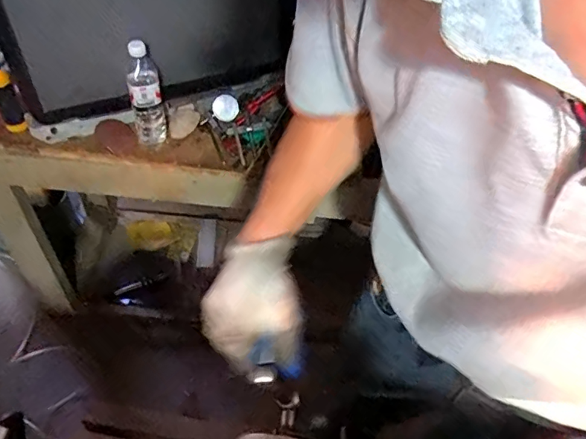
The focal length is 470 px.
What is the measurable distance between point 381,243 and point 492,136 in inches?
9.99

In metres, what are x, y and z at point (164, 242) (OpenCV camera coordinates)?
(-0.471, 0.083, 1.692)

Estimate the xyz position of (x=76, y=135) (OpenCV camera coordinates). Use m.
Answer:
(-0.477, -0.185, 1.009)

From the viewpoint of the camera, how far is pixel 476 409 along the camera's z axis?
0.539m

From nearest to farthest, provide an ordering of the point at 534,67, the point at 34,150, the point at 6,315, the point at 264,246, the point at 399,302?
the point at 534,67 → the point at 264,246 → the point at 399,302 → the point at 34,150 → the point at 6,315

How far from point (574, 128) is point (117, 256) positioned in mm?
1638

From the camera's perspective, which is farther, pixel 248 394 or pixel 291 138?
pixel 248 394

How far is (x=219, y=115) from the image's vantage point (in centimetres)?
103.3

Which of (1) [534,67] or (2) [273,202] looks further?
(2) [273,202]

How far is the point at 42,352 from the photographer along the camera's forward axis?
130.6cm

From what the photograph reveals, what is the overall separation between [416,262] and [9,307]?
1509 millimetres

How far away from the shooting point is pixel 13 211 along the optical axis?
1.117 meters

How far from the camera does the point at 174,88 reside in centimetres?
103.6

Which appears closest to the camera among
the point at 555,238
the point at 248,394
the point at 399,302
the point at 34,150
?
the point at 555,238

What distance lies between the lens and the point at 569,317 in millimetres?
276

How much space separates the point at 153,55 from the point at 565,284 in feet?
2.882

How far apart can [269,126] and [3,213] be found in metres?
0.687

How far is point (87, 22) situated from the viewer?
109.3cm

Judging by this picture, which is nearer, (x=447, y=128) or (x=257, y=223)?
(x=447, y=128)

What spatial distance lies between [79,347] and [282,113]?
2.950 ft

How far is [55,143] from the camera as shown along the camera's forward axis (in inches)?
38.93

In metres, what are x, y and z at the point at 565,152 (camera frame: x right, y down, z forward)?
(0.130, -0.032, 0.229)

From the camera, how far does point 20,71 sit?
3.333 feet
